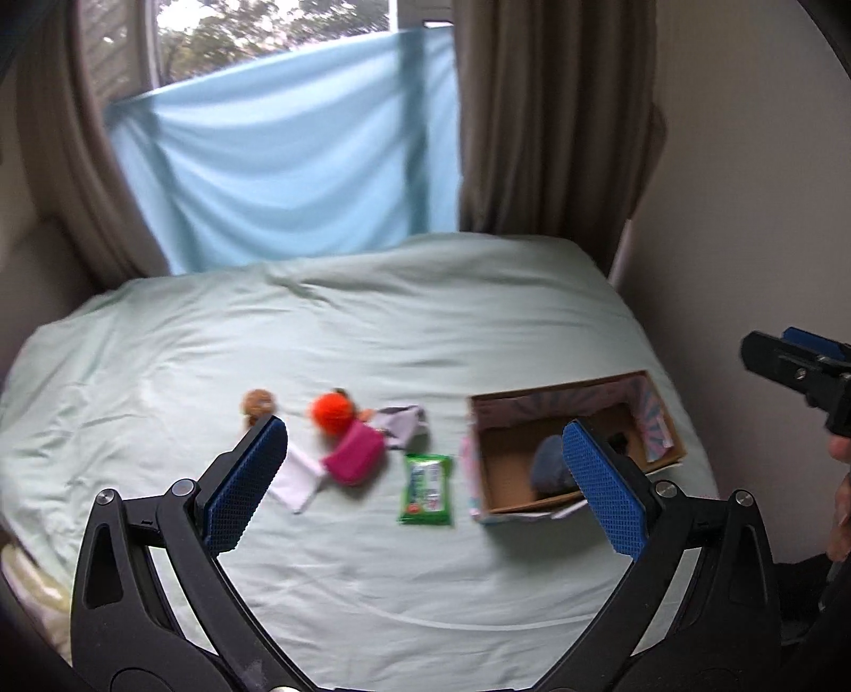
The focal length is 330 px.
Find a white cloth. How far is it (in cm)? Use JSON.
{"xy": [298, 477], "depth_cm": 47.0}
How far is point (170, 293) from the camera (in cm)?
81.5
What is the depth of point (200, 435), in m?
0.510
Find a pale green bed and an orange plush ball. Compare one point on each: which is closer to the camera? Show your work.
Pale green bed: pixel (373, 330), depth ≈ 69.8 cm
Orange plush ball: pixel (333, 414), depth ≈ 49.9 cm
Compare the depths: 49.9 < 69.8
Closer: orange plush ball
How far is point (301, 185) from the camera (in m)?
0.956
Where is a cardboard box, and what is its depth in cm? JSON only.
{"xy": [672, 442], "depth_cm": 37.9}
